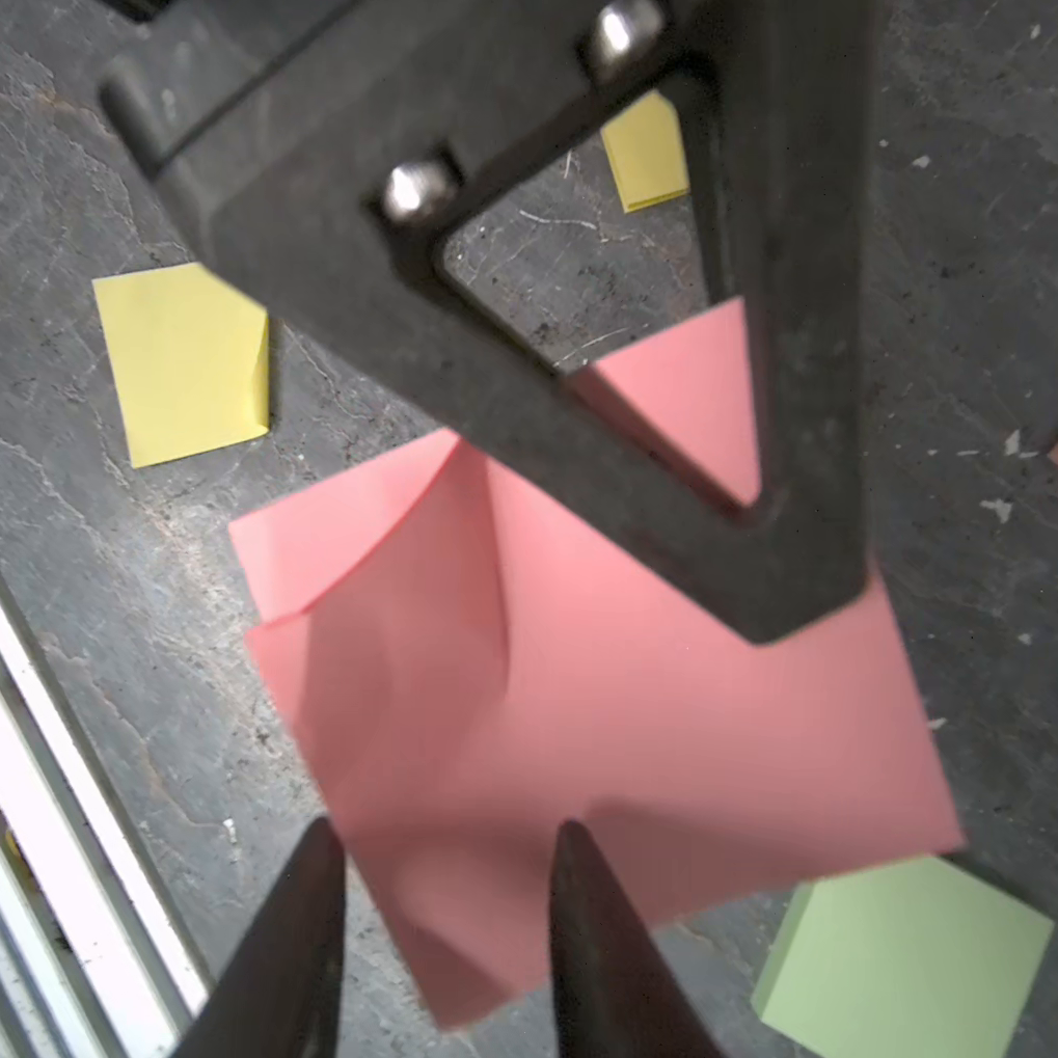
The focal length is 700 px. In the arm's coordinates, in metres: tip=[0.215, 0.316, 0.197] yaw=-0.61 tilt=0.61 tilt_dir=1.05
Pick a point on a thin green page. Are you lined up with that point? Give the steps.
Thin green page: at (903, 959)
Where the gripper would land if lowered vertically: (459, 851)
Gap right in the image ≈ 0.151 m
Gap up in the image ≈ -0.094 m
Image right, in the arm's axes = (cos(yaw), sin(yaw)) = (cos(-0.61), sin(-0.61)) = (0.820, -0.573)
Image up, in the arm's axes = (-sin(yaw), cos(yaw)) = (0.573, 0.820)
Move = gap right × image right + gap up × image up = 0.151 × (0.820, -0.573) + (-0.094) × (0.573, 0.820) = (0.070, -0.164) m
New position = tip + move = (0.215, 0.316) + (0.070, -0.164) = (0.285, 0.152) m
Distance to move = √(0.070² + (-0.164)²) = 0.178 m
Lined up (within 0.02 m)? 0.178 ≥ 0.02, so no
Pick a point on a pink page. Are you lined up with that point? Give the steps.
Pink page: at (503, 687)
Where the gripper would land if lowered vertically: (459, 851)
Gap right in the image ≈ 0.006 m
Gap up in the image ≈ 0.020 m
Image right, in the arm's axes = (cos(yaw), sin(yaw)) = (cos(-0.61), sin(-0.61)) = (0.820, -0.573)
Image up, in the arm's axes = (-sin(yaw), cos(yaw)) = (0.573, 0.820)
Move = gap right × image right + gap up × image up = 0.006 × (0.820, -0.573) + 0.020 × (0.573, 0.820) = (0.016, 0.013) m
New position = tip + move = (0.215, 0.316) + (0.016, 0.013) = (0.231, 0.329) m
Distance to move = √(0.016² + 0.013²) = 0.021 m
Lined up (within 0.02 m)? 0.021 ≥ 0.02, so no
